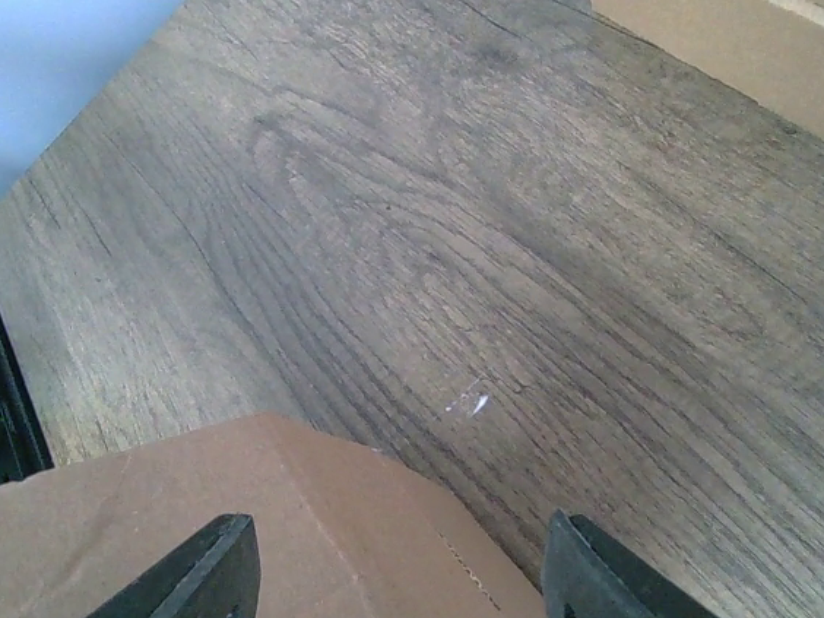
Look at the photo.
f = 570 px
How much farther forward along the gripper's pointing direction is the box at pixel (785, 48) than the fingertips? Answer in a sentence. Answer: Along the tool axis, the box at pixel (785, 48) sits beyond the tool tip by 213 mm.
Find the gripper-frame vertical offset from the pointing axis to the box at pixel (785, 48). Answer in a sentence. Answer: In the wrist view, the vertical jog that puts the tool tip in line with the box at pixel (785, 48) is 83 mm up.
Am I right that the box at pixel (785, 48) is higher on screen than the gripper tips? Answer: Yes.
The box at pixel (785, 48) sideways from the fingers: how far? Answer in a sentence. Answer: The TCP must translate sideways to align with the box at pixel (785, 48), by 170 mm right.
